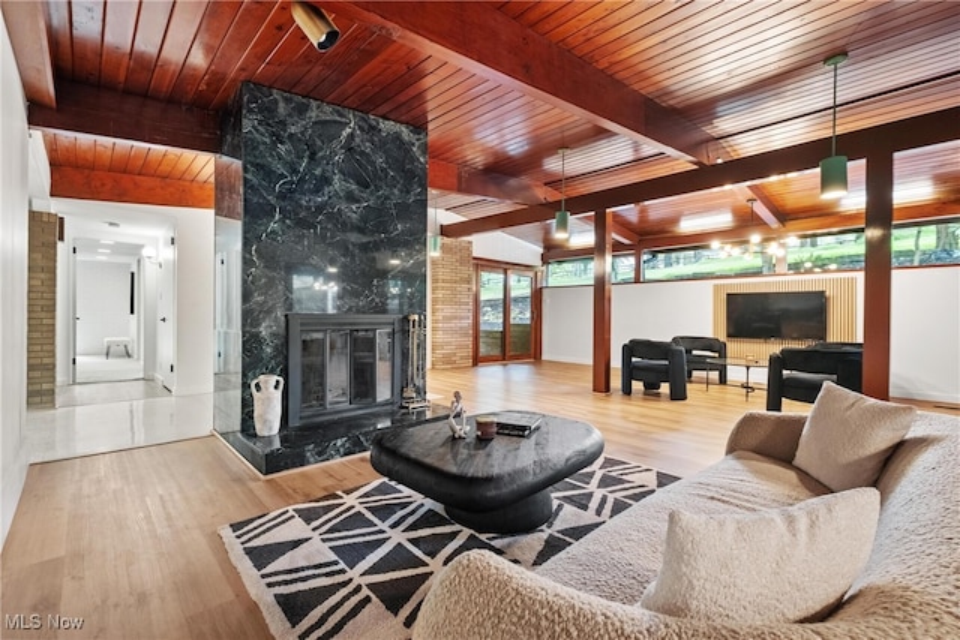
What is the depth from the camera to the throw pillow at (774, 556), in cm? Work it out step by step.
Edge pixels: (656, 577), (872, 550)
Actual size across the view ≈ 35.7 cm
Apparent size = √((872 - 656)² + (577 - 550)²) = 218 px
Focal length ≈ 460 px
Distance = focal length × actual size / apparent size = 460 × 35.7 / 218 = 75.3 cm
